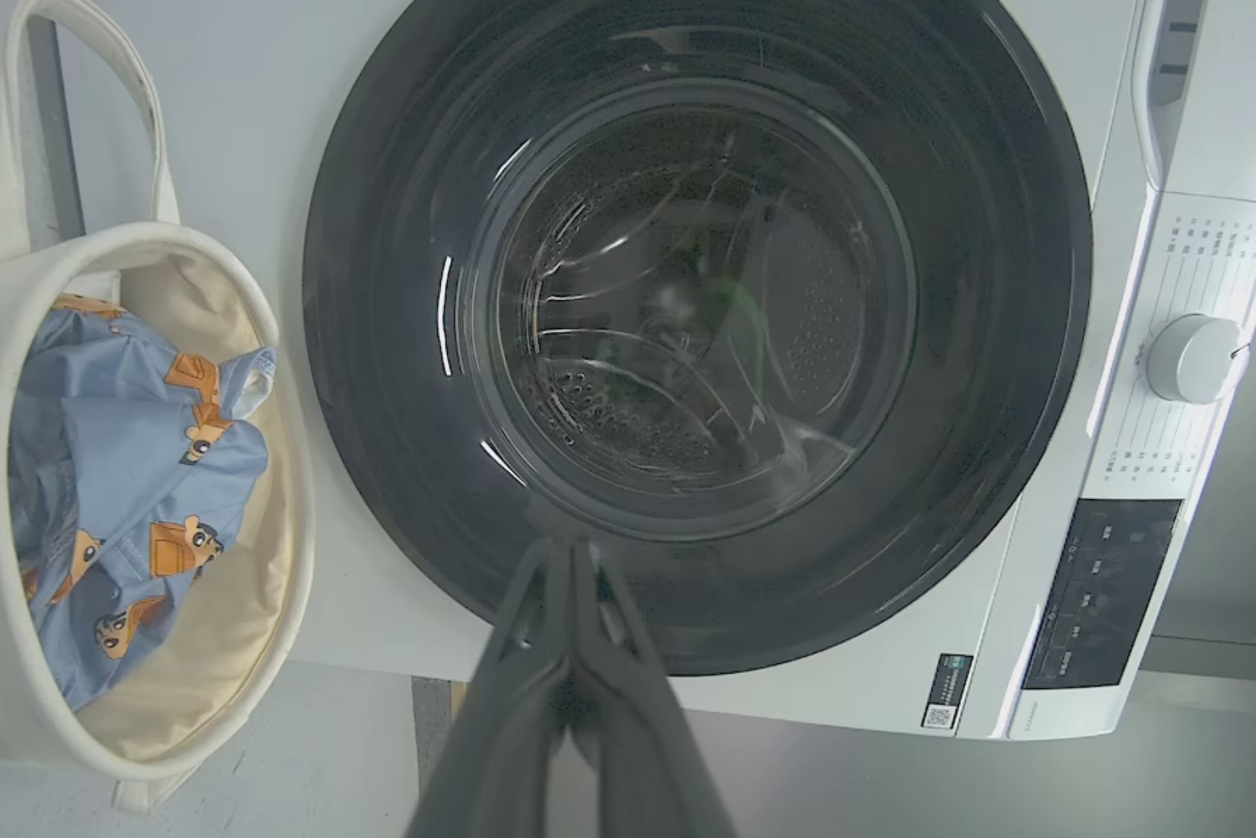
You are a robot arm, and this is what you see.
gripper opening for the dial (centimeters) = 6.4
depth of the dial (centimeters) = 43.9
